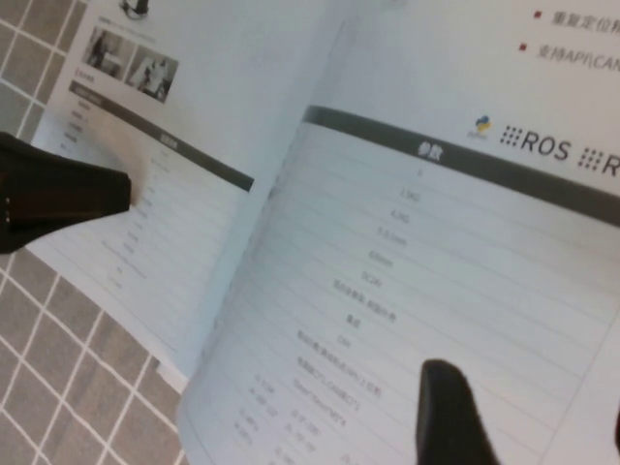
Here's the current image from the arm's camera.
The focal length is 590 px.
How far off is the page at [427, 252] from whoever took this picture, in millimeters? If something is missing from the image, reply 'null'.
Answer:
Estimated at 233 mm.
